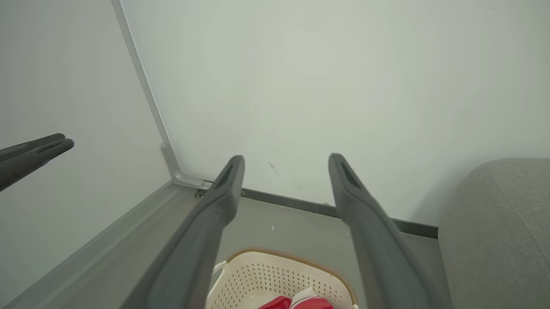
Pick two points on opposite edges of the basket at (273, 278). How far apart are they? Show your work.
True span: about 26.7 cm
Edges: (218, 278), (343, 278)
Span in the image = 343 - 218 = 125 px
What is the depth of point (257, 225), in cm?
77.4
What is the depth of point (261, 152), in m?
0.74
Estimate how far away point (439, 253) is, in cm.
58.2
